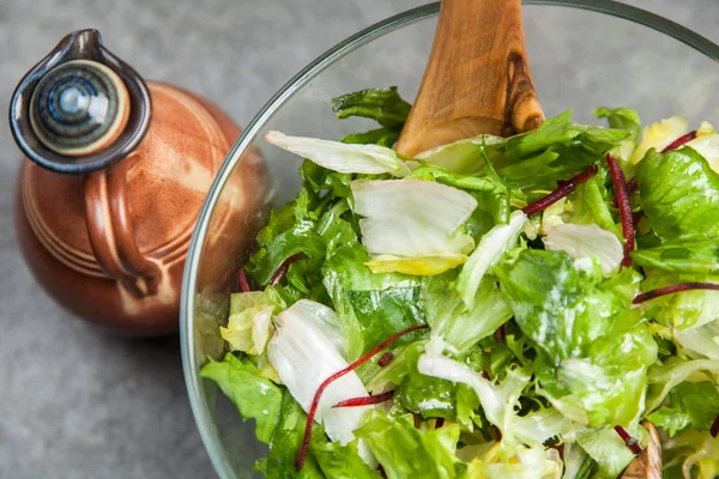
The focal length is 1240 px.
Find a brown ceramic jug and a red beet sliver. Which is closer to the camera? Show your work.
Brown ceramic jug: at (113, 183), depth: about 52.4 cm
Red beet sliver: at (337, 377), depth: about 47.6 cm
Depths: 47.6 < 52.4
Closer to the camera: red beet sliver
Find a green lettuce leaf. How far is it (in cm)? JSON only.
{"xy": [580, 335], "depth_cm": 45.5}
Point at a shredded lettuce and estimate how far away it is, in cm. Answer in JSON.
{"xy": [412, 217], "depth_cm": 48.4}
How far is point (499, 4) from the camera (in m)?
0.502
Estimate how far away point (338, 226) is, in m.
0.501
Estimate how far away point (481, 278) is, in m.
0.471
